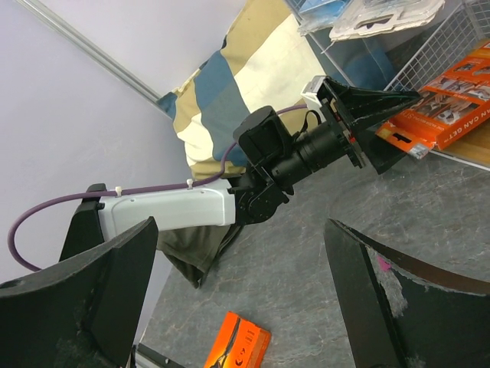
**you're the gripper. is the orange pack @ (453, 106) less than 30 in from your fingertips?**
yes

